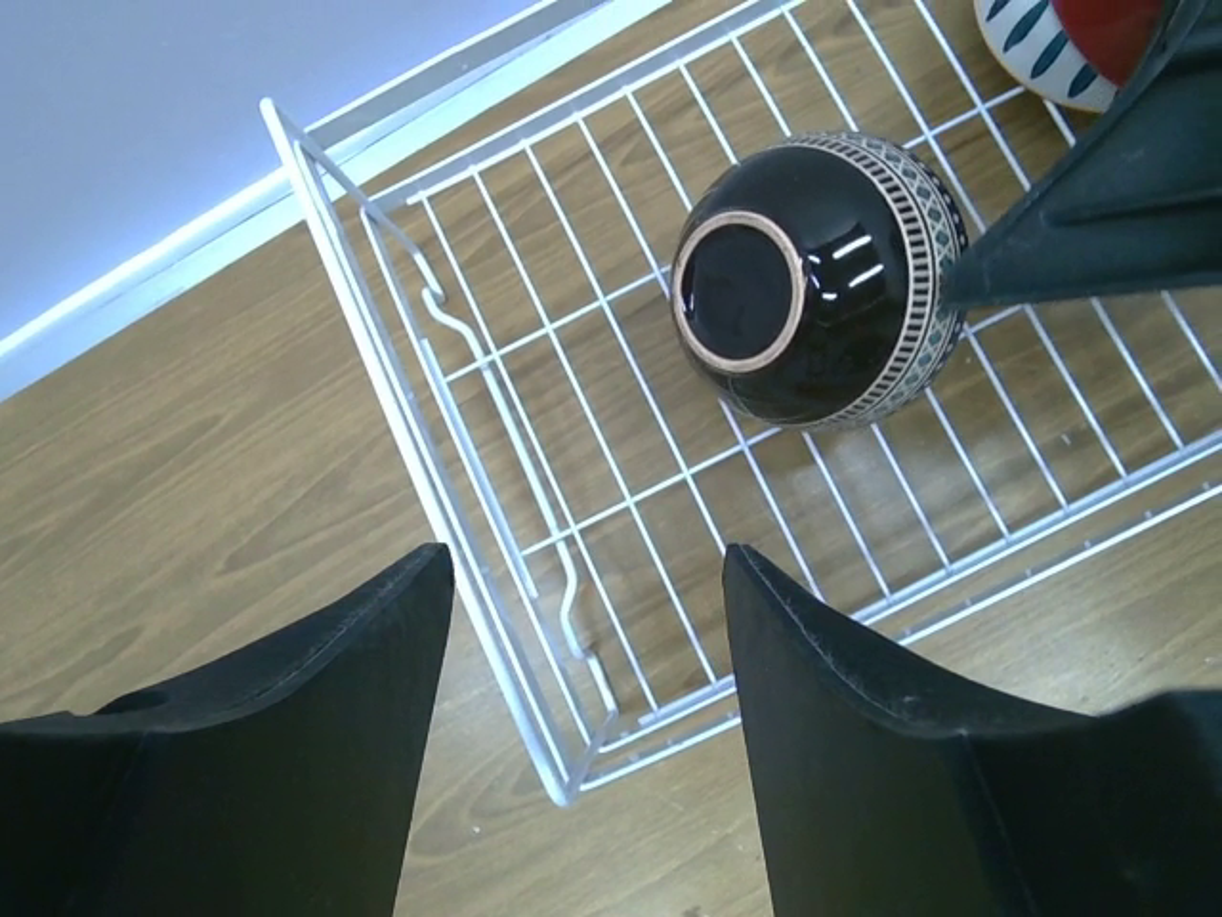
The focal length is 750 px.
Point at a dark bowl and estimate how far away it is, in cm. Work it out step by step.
Position in the image: (816, 249)
Endpoints: (820, 134), (820, 426)
Size in pixels = 426 - 134 = 292 px
True size ~ 9.8 cm
Distance = focal length * true size / size in pixels = 750 * 9.8 / 292 = 25.2 cm
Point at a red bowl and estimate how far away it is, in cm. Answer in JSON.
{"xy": [1117, 37], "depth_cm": 28.0}
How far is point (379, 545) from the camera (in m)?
0.374
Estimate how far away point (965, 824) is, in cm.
5.3
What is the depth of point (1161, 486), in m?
0.340
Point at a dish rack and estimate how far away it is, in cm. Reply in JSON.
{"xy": [587, 533], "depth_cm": 36.4}
